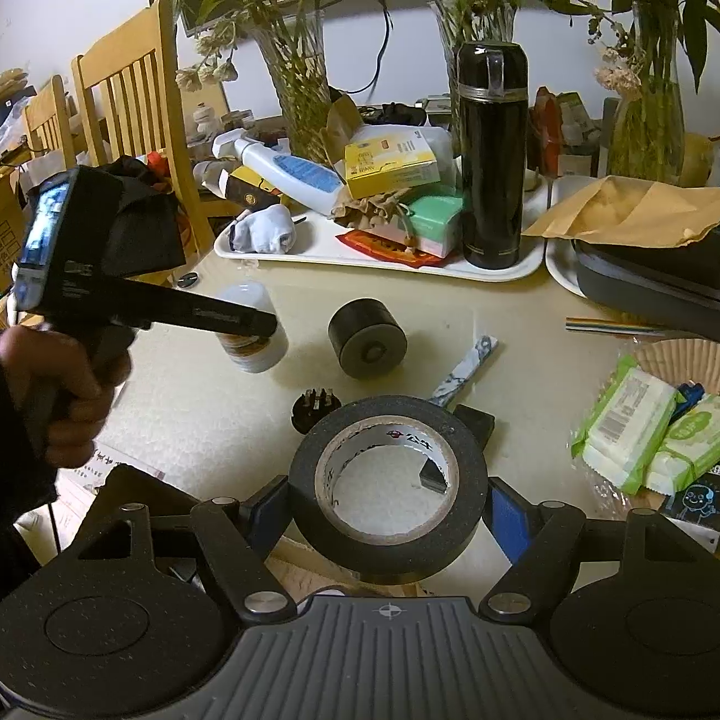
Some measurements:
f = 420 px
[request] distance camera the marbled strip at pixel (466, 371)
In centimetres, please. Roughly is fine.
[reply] roughly 33 centimetres
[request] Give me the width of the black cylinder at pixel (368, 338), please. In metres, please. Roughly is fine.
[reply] roughly 0.05 metres
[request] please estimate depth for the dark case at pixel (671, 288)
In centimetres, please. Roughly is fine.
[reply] roughly 28 centimetres
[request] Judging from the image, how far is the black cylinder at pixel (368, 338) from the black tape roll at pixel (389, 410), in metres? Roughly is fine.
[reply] roughly 0.18 metres
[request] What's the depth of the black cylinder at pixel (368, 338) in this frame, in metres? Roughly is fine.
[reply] roughly 0.32 metres
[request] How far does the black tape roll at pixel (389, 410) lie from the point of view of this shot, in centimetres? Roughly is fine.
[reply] roughly 15 centimetres
